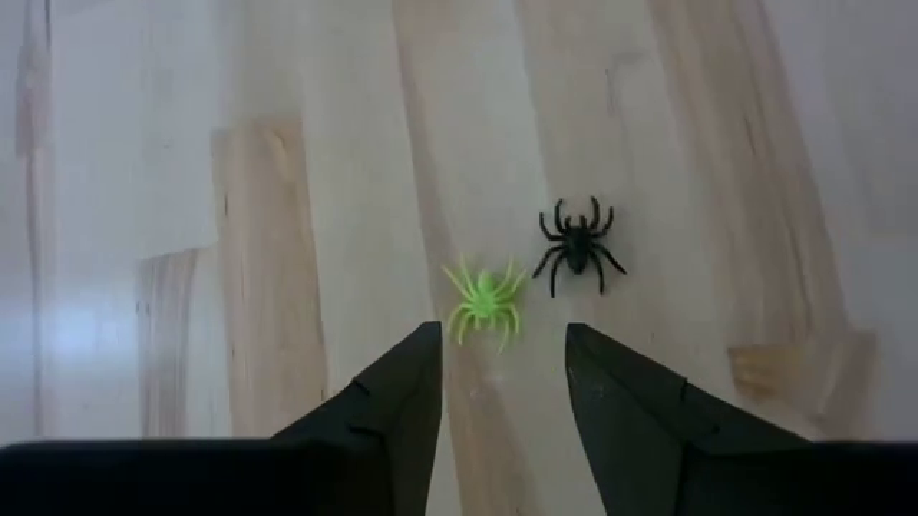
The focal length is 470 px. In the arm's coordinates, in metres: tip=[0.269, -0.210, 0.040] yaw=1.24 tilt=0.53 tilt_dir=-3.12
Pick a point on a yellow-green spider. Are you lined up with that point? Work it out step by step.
Yellow-green spider: pixel (485, 300)
Going straight down, the gripper lands at: (522, 339)
Offset right in the image ≈ -0.012 m
Offset up in the image ≈ 0.013 m
Image right, in the arm's axes = (cos(yaw), sin(yaw)) = (cos(1.24), sin(1.24)) = (0.325, 0.946)
Image up, in the arm's axes = (-sin(yaw), cos(yaw)) = (-0.946, 0.325)
Move = offset right · image right + offset up · image up = -0.012 · (0.325, 0.946) + 0.013 · (-0.946, 0.325) = (-0.016, -0.007) m
New position = tip + move = (0.269, -0.210) + (-0.016, -0.007) = (0.253, -0.217) m
Length of the move = √((-0.016)² + (-0.007)²) = 0.017 m
Lined up (within 0.02 m)? 0.017 < 0.02, so yes
